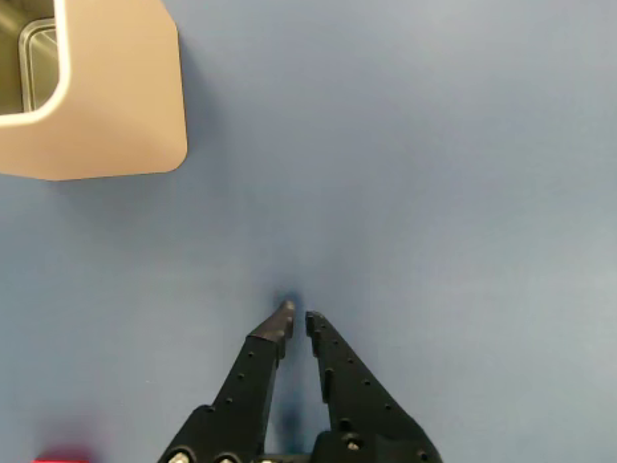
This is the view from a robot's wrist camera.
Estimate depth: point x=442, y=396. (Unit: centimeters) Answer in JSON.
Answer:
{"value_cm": 16.2}
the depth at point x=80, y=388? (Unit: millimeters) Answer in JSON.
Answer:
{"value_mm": 152}
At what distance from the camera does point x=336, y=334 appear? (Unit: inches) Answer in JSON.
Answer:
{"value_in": 4.9}
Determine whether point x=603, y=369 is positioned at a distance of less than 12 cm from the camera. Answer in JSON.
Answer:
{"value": false}
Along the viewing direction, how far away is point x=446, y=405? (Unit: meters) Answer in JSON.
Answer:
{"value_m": 0.162}
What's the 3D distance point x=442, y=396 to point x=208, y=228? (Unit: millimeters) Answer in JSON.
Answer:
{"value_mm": 140}
